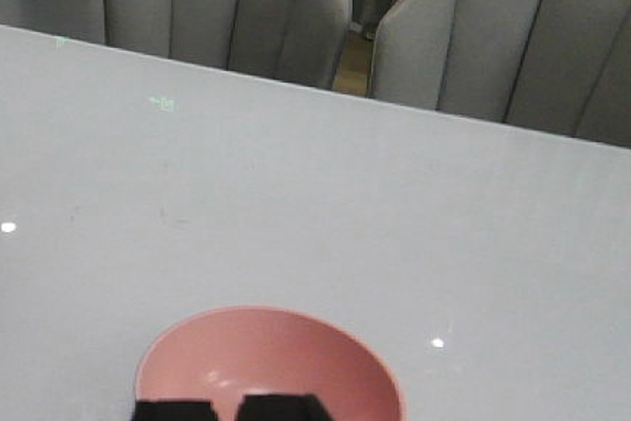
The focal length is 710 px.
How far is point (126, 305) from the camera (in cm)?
49.5
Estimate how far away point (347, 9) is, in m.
1.23
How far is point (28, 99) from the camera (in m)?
0.80
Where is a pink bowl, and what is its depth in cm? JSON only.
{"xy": [222, 354], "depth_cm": 40.8}
